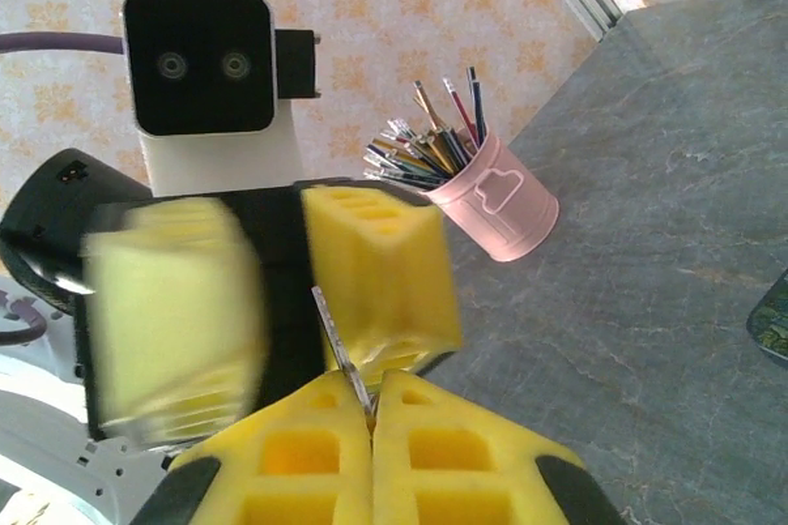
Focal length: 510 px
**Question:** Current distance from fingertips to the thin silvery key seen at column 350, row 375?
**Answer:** 9 millimetres

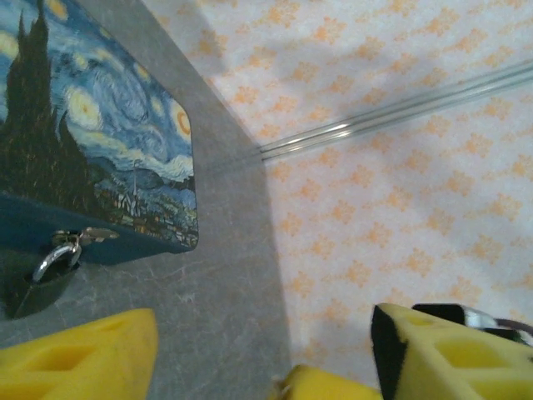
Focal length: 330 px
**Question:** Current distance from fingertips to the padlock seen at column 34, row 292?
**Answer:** 150 millimetres

